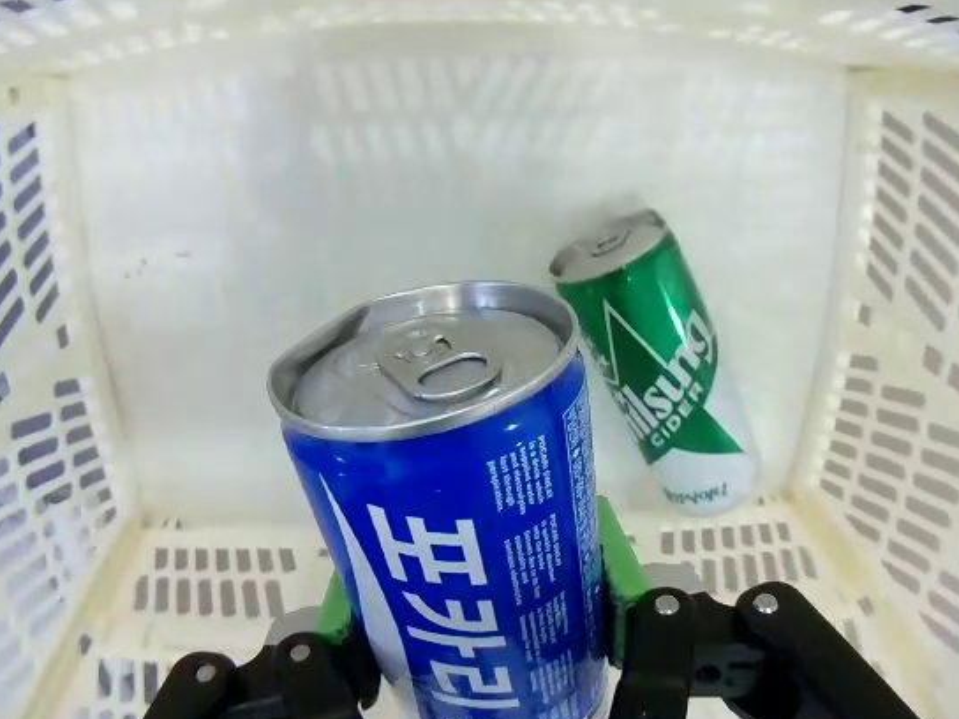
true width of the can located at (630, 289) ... 0.048 m.
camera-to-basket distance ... 0.246 m.
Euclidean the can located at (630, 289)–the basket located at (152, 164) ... 0.205 m.
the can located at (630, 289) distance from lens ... 0.225 m.
